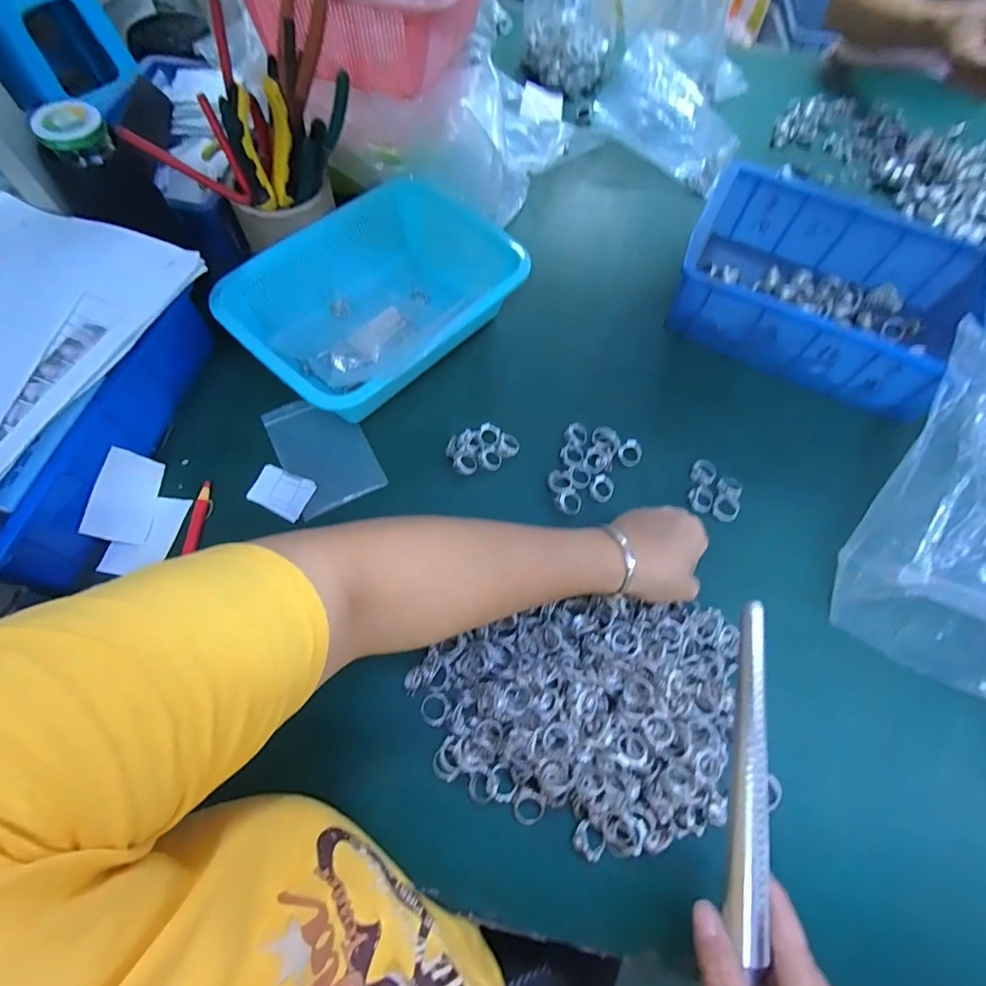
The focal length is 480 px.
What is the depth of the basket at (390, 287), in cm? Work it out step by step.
Endpoints: (268, 370), (473, 212)
True size ~ 26.5 cm
Apparent size = sqrt((473 - 268)**2 + (370 - 212)**2) = 259 px
Distance = focal length * true size / apparent size = 480 * 26.5 / 259 = 49.1 cm
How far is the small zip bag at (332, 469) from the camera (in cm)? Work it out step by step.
Endpoints: (298, 400), (345, 504)
True size ~ 10.8 cm
Apparent size = sqrt((345 - 298)**2 + (504 - 400)**2) = 114 px
Distance = focal length * true size / apparent size = 480 * 10.8 / 114 = 45.5 cm
